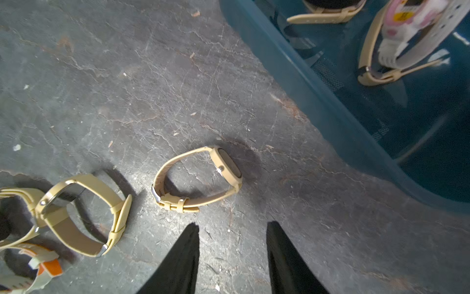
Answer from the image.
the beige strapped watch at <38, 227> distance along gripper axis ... 3.4 centimeters.
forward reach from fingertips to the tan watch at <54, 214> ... 3.8 centimeters.
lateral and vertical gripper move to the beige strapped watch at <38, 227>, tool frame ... Left 17.1 centimeters and down 3.8 centimeters.
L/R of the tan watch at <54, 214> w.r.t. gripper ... Left.
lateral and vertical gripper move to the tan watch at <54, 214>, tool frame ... Left 15.4 centimeters and down 2.8 centimeters.
